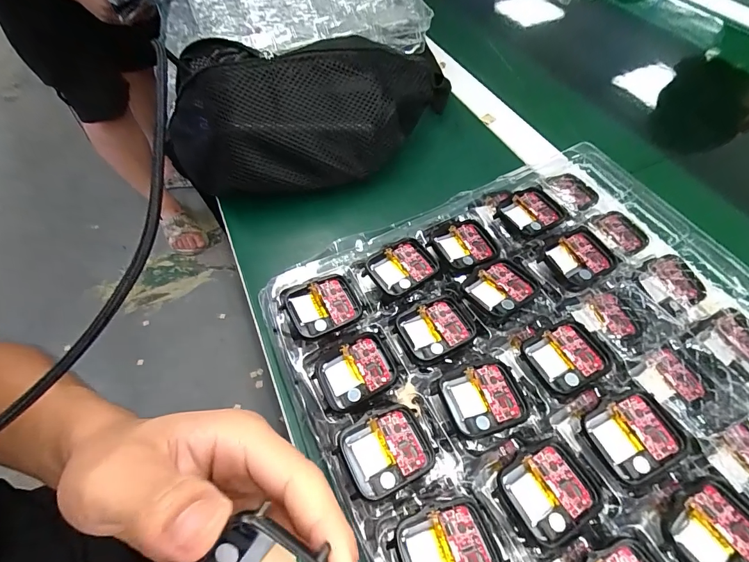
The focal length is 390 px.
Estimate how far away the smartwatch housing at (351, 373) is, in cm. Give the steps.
Edge pixels: (322, 390), (389, 355)
Real size ≈ 4.4 cm
Apparent size = sqrt((389 - 322)^2 + (390 - 355)^2) = 76 px
Depth = focal length * real size / apparent size = 390 * 4.4 / 76 = 22.6 cm
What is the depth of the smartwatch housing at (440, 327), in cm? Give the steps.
Edge pixels: (405, 345), (463, 311)
Real size ≈ 4.2 cm
Apparent size = sqrt((463 - 405)^2 + (345 - 311)^2) = 67 px
Depth = focal length * real size / apparent size = 390 * 4.2 / 67 = 24.4 cm
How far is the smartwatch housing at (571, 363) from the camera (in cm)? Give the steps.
Edge pixels: (547, 329), (584, 387)
Real size ≈ 4.0 cm
Apparent size = sqrt((584 - 547)^2 + (387 - 329)^2) = 69 px
Depth = focal length * real size / apparent size = 390 * 4.0 / 69 = 22.6 cm
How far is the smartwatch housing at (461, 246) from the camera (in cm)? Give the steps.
Edge pixels: (439, 254), (484, 230)
Real size ≈ 3.6 cm
Apparent size = sqrt((484 - 439)^2 + (254 - 230)^2) = 51 px
Depth = focal length * real size / apparent size = 390 * 3.6 / 51 = 27.5 cm
